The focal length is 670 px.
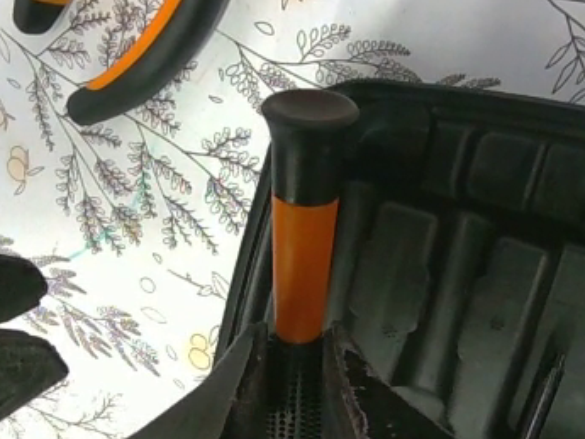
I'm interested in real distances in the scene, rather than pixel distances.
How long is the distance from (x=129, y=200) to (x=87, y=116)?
0.03 metres

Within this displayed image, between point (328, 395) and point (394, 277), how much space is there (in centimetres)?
5.9

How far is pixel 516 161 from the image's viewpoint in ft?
0.55

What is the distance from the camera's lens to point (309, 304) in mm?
125

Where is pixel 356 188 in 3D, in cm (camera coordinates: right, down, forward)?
(1.7, -0.8, 17.5)

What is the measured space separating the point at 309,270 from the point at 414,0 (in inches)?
3.70

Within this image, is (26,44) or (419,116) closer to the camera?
(419,116)

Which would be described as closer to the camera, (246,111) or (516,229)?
(516,229)

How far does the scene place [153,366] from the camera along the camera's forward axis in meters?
0.24

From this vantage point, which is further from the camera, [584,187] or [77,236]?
[77,236]

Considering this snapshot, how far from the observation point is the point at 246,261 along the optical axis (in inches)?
7.01

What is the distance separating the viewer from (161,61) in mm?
197

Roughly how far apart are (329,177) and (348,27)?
0.09 metres

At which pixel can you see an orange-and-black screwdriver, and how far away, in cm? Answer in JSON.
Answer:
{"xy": [302, 251], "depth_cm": 11.8}

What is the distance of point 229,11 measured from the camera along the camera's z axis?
203mm

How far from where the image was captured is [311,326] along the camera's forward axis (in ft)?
0.42

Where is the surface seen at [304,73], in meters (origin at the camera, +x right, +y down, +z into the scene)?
(0.003, -0.042, 0.196)

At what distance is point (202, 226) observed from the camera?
0.22 metres
